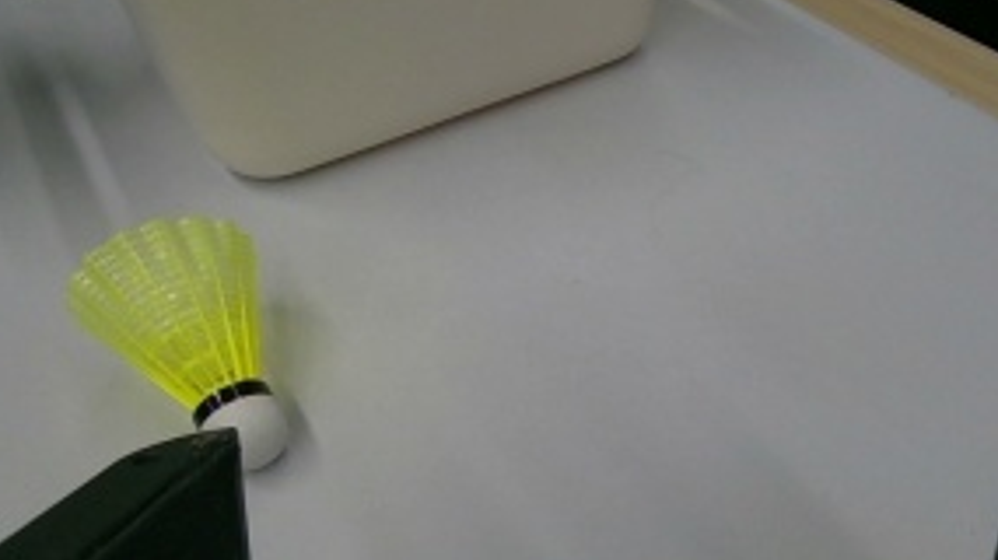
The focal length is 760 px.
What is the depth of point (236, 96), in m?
0.312
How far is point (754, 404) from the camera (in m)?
0.270
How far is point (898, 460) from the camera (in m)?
0.254
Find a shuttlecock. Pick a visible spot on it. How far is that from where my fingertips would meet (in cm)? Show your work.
Where the fingertips would meet: at (601, 439), depth: about 11.2 cm
Shuttlecock: at (162, 288), depth: about 24.4 cm
Forward = object depth - fingertip depth = 24.4 - 11.2 = 13.2 cm
Right of the fingertips: about -13.1 cm
Down from the fingertips: about -4.1 cm
Straight-line distance = sqrt(forward^2 + right^2 + down^2) = sqrt(13.2^2 + (-13.1)^2 + (-4.1)^2) = 19.0 cm
